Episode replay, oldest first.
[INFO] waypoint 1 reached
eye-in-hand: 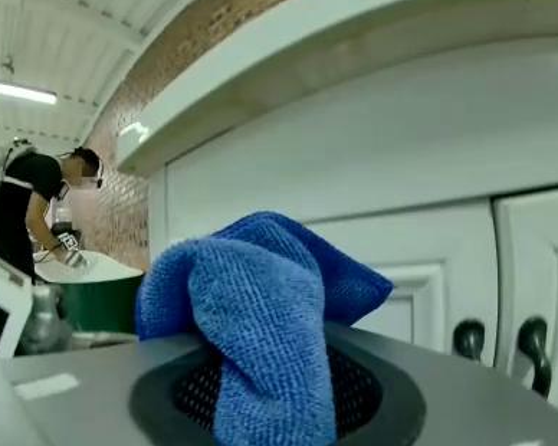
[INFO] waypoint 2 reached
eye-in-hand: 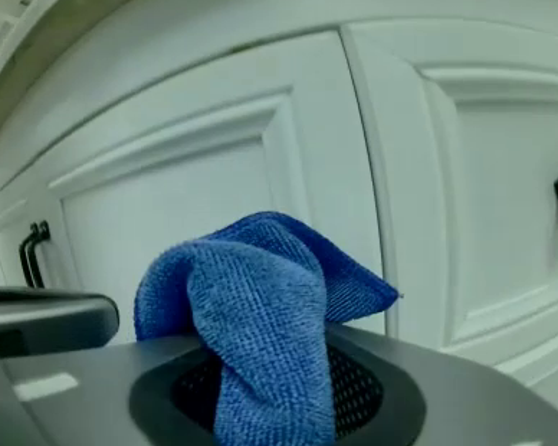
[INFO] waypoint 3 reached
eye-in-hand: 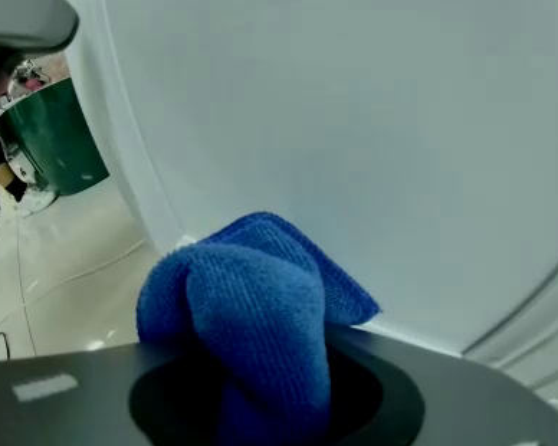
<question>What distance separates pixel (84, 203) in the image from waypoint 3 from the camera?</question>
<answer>The camera sees pixel (84, 203) in the image from waypoint 3 at a depth of 762 mm.</answer>
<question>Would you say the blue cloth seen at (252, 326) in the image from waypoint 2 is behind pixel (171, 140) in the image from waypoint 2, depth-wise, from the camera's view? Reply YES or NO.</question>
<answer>NO</answer>
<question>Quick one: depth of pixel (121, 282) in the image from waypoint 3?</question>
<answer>Pixel (121, 282) in the image from waypoint 3 sits 467 mm from the camera.</answer>
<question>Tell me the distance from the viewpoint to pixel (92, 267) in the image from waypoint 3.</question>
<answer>From where the picture was taken, pixel (92, 267) in the image from waypoint 3 is about 491 mm away.</answer>
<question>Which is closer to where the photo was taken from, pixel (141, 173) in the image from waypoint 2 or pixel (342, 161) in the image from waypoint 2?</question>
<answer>Comparing how far pixel (141, 173) in the image from waypoint 2 and pixel (342, 161) in the image from waypoint 2 are from the camera, the nearer is pixel (342, 161) in the image from waypoint 2.</answer>
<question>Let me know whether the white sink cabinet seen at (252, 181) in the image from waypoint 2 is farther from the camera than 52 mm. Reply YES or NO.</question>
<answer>YES</answer>
